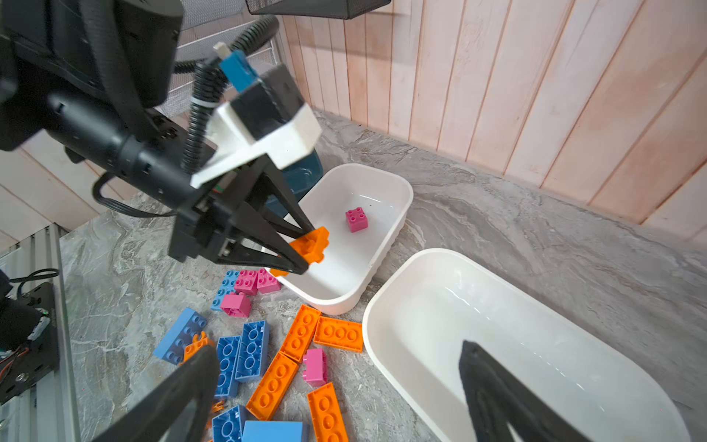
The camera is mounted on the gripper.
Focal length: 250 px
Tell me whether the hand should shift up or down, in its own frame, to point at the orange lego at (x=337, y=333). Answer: down
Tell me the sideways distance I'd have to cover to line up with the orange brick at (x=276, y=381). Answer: left: 2.8 inches
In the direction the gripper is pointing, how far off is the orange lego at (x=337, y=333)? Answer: around 6.5 inches
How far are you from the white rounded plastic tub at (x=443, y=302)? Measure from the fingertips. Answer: around 11.3 inches
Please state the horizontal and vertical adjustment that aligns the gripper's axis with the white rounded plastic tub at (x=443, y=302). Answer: right: 5.8 inches, down: 6.3 inches
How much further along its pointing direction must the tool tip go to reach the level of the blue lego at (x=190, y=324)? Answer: around 7.5 inches
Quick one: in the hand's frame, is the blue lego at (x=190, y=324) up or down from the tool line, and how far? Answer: down: 7.9 inches
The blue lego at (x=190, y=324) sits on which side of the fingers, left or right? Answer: left
